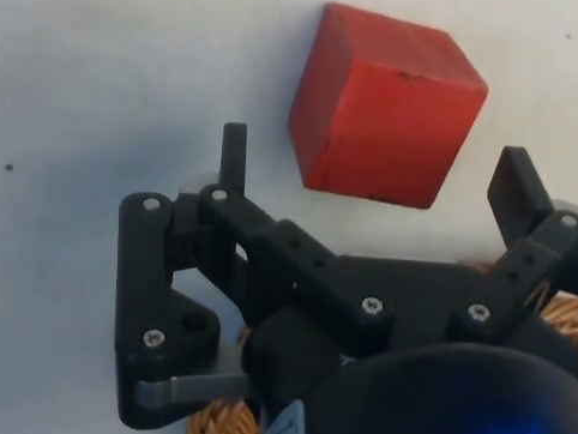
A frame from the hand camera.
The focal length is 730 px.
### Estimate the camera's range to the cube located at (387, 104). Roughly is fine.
0.23 metres

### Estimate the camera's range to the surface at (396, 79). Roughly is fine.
0.23 metres

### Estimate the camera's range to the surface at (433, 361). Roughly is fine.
0.12 metres

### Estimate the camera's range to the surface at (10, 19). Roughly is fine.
0.25 metres

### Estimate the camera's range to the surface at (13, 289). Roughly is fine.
0.32 metres

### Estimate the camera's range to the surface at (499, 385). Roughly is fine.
0.11 metres

